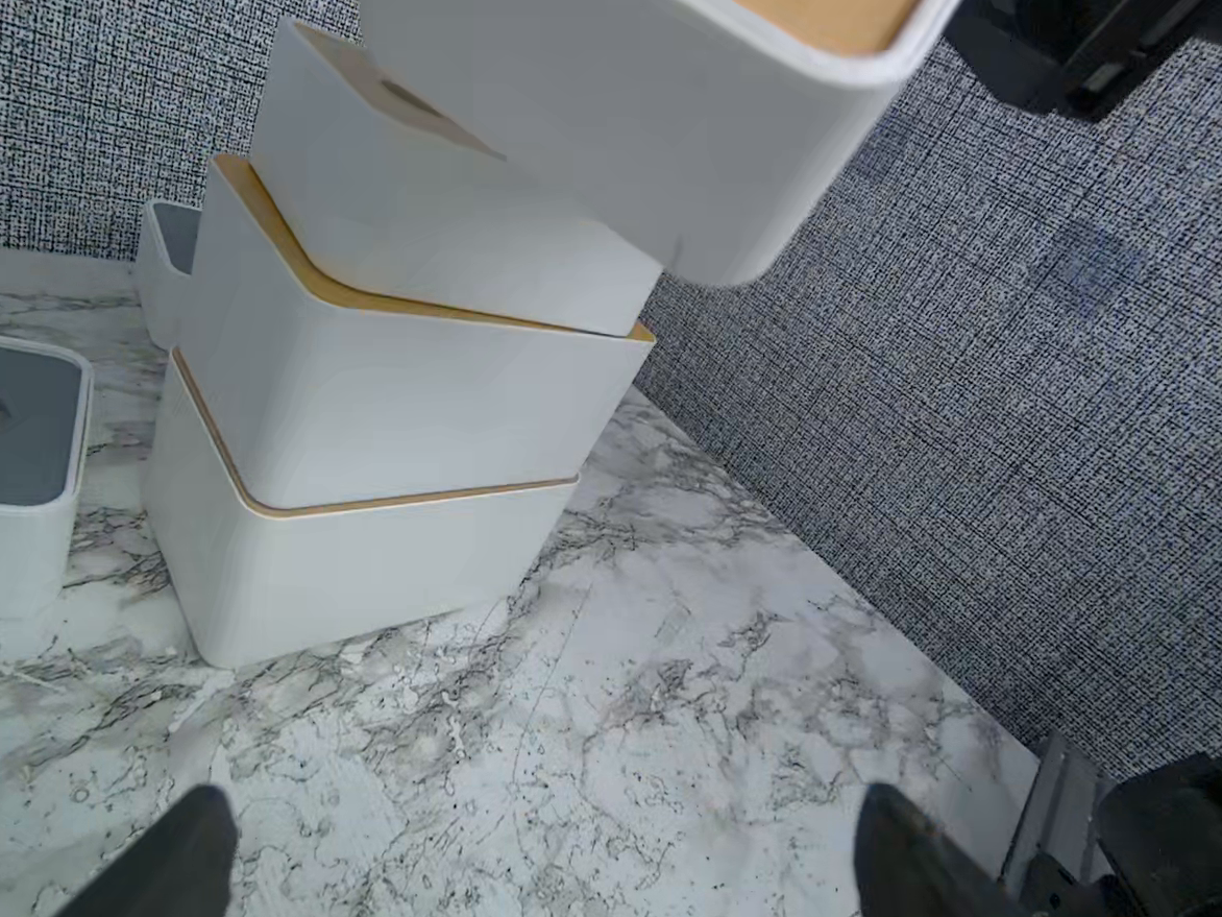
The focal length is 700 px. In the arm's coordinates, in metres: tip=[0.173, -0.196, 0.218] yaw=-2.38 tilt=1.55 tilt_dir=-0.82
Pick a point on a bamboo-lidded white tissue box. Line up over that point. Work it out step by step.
Bamboo-lidded white tissue box: pixel (406, 207)
Where the gripper would land: below the image
Error right in the image ~ -0.053 m
Error up in the image ~ 0.195 m
Image right, in the arm's axes = (cos(yaw), sin(yaw)) = (cos(-2.38), sin(-2.38)) = (-0.724, -0.690)
Image up, in the arm's axes = (-sin(yaw), cos(yaw)) = (0.690, -0.724)
Move = error right * image right + error up * image up = -0.053 * (-0.724, -0.690) + 0.195 * (0.690, -0.724) = (0.173, -0.105) m
Goal = tip + move = (0.173, -0.196) + (0.173, -0.105) = (0.346, -0.301) m
Distance to move = sqrt(0.173**2 + (-0.105)**2) = 0.202 m
Lined up before moving (within 0.02 m)? 0.202 >= 0.02, so no
